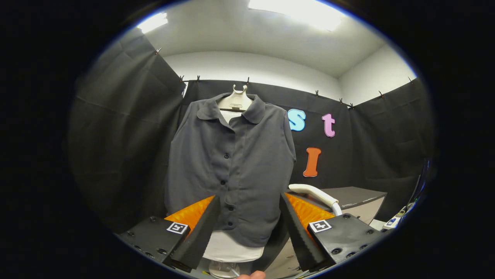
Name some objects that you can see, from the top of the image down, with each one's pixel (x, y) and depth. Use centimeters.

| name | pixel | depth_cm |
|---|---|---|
| blue letter s | [296, 117] | 112.6 |
| dark gray button-up shirt | [247, 161] | 40.3 |
| black curtain | [334, 162] | 106.4 |
| orange letter I | [311, 171] | 104.8 |
| white curved pipe | [330, 202] | 32.8 |

